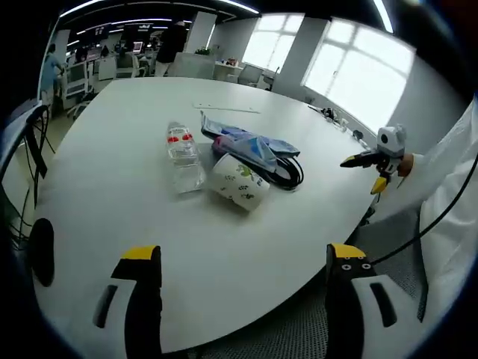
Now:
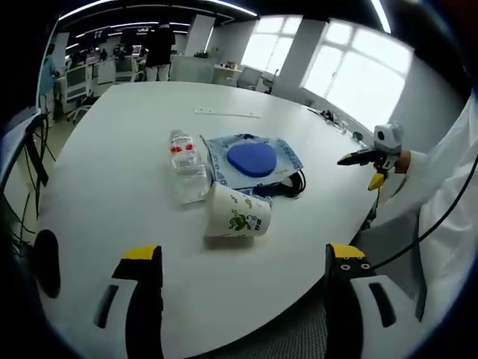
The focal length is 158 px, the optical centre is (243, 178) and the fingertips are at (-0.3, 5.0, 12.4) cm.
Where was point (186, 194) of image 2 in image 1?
[182, 184]
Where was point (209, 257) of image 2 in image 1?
[207, 246]
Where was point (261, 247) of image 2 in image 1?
[258, 237]
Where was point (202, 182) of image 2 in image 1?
[198, 172]
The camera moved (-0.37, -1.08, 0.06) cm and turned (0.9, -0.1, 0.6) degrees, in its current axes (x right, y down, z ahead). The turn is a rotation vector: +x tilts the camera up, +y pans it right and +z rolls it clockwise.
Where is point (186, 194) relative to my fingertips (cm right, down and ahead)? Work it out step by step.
In image 1: (182, 184)
Lens distortion: small
Without the rotation = (182, 184) rotated by (-0.9, 0.1, -0.6) degrees = (182, 187)
Parallax in y = 187 - 194 = -7 px, too small to triangulate
Depth by eye: about 23.6 cm
Right of the camera: about -9.1 cm
Down from the camera: about 2.6 cm
Offset = (right, down, depth) - fingertips = (-9.1, 2.6, 23.6) - (-0.3, 5.0, 12.4) = (-8.8, -2.4, 11.2) cm
Would closing now pinch that exact spot? no
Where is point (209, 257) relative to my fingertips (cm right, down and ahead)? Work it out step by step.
In image 1: (207, 246)
Lens distortion: too large to triangulate
Depth by eye: about 18.8 cm
Right of the camera: about -4.6 cm
Down from the camera: about 10.6 cm
Offset = (right, down, depth) - fingertips = (-4.6, 10.6, 18.8) - (-0.3, 5.0, 12.4) = (-4.3, 5.6, 6.4) cm
Would closing now pinch that exact spot? no
